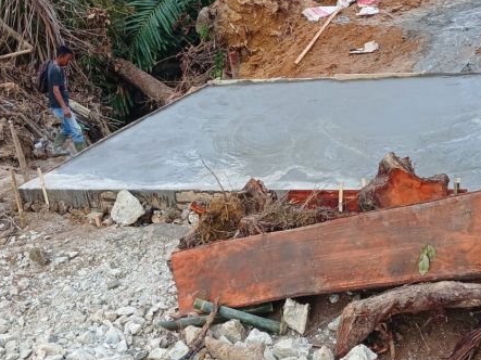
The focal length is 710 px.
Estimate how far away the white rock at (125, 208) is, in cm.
559.4
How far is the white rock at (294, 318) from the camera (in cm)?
383.4
